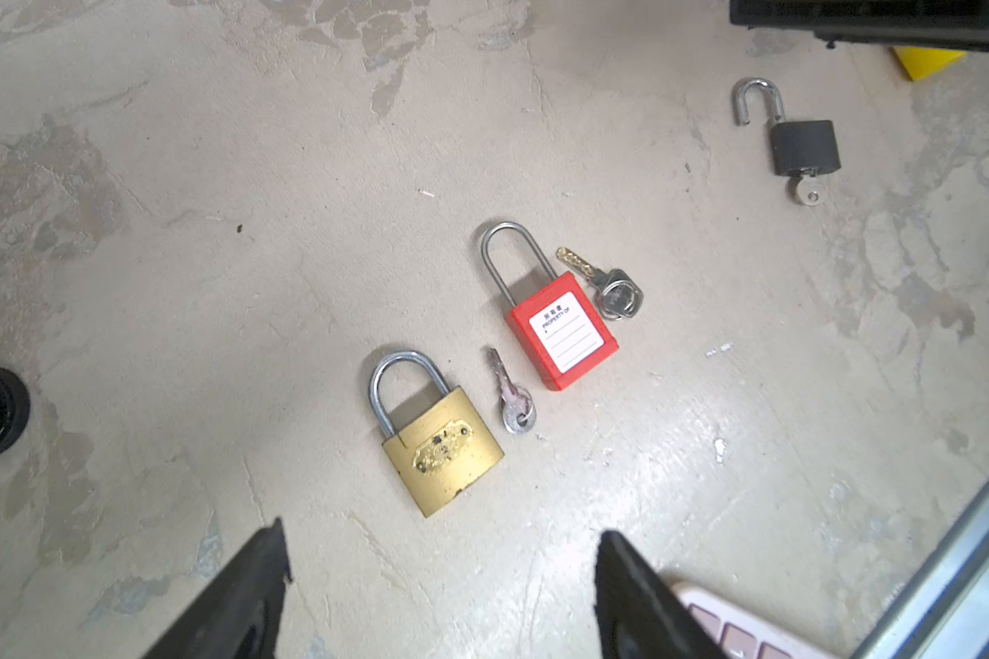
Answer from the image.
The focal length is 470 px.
Operator: Operator check: the small silver key at <515, 400> left or right of TCP?
Robot: For alignment with the small silver key at <515, 400>, the direction of travel is right.
Operator: the red padlock at <566, 339> less than 300mm from the end effector fingertips
Yes or no?
Robot: Yes
Operator: Sideways, where's the brass padlock at <441, 452> compared to the fingertips? A rough figure will do.
Robot: In the left-right direction, the brass padlock at <441, 452> is displaced from the claw by 3mm right.
